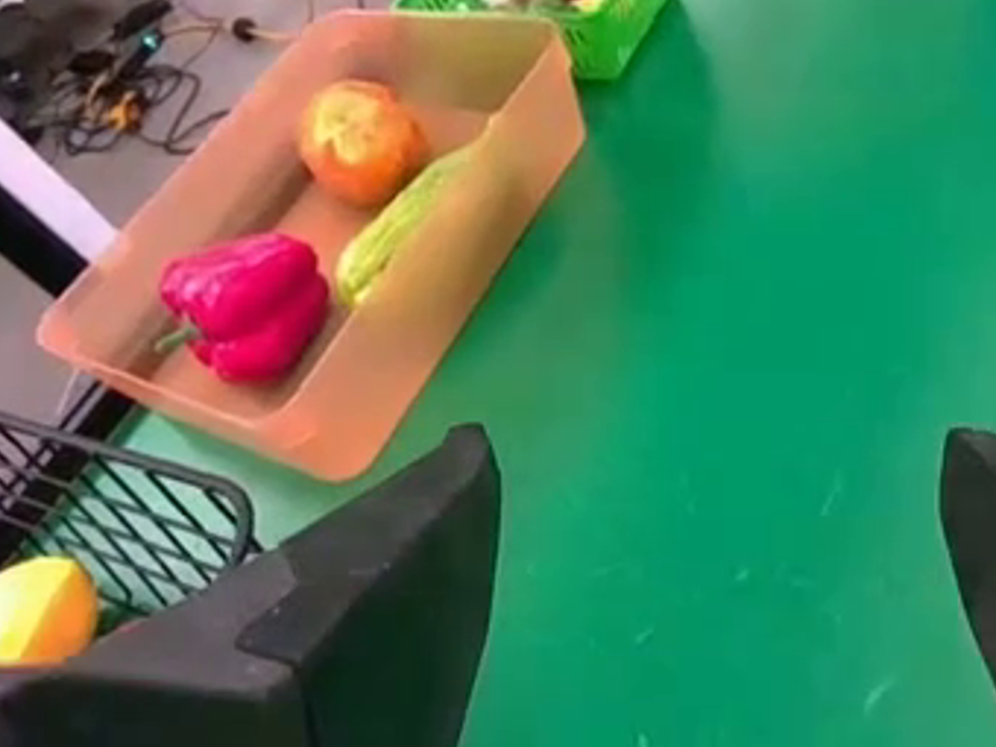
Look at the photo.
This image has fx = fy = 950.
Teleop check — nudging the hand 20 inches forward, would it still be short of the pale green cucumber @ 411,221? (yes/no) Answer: No.
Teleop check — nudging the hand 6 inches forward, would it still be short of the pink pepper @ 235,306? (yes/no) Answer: Yes.
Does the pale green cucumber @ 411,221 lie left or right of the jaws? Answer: I'd say left.
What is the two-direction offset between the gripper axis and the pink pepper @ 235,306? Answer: Aligning the claw with the pink pepper @ 235,306 in the gripper's frame takes 0.201 meters to the left and 0.099 meters down.
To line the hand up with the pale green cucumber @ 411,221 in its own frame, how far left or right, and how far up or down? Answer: Shift 0.120 meters to the left and 0.064 meters down.
